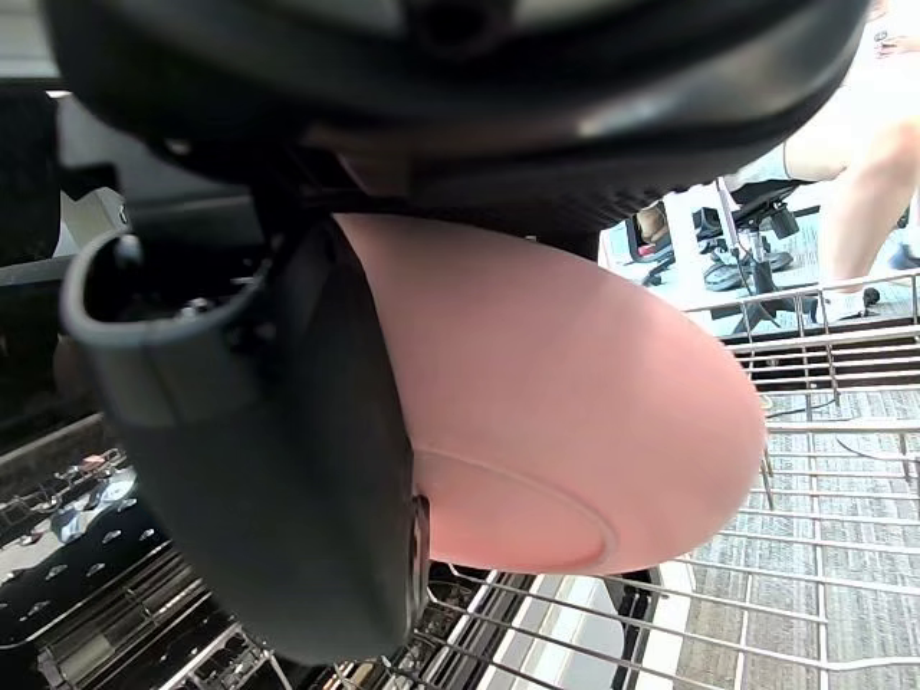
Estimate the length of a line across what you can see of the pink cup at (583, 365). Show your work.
True span ≈ 6.6 cm
Opposite edges: (406, 415), (707, 332)
Apparent span = √((707 − 406)² + (415 − 332)²) = 312 px
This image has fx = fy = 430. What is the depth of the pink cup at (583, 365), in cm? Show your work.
Depth = focal length × true span / apparent span = 430 × 6.6 / 312 = 9.1 cm
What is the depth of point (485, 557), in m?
0.142
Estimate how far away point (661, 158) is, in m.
0.050
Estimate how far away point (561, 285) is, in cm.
8.2
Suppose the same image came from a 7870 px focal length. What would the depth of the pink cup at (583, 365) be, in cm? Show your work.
Depth = focal length × true span / apparent span = 7870 × 6.6 / 312 = 166.5 cm
